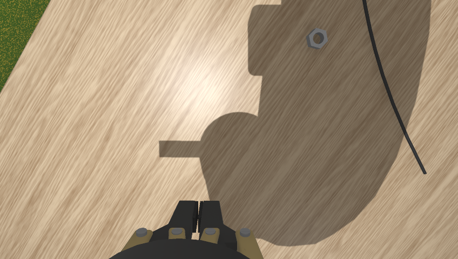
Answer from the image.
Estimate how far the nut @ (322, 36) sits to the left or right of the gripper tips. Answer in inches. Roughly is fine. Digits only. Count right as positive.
+6
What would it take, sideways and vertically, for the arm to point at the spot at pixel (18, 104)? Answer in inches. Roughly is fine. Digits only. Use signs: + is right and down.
-11, -1
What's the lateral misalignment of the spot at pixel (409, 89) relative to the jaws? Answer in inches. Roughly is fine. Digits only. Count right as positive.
+12
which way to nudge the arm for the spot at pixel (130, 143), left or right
left
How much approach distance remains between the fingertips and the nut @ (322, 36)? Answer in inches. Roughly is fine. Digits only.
11
